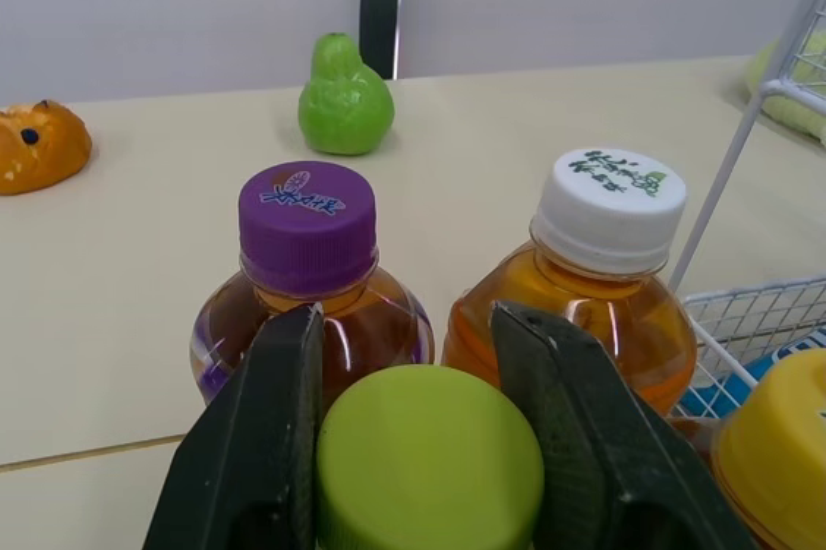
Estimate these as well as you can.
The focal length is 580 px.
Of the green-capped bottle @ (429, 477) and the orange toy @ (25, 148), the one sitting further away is the orange toy.
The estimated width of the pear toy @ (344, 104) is 7.0cm.
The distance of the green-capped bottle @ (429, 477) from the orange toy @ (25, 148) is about 40.9cm.
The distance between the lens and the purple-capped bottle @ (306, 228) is 11.2cm.
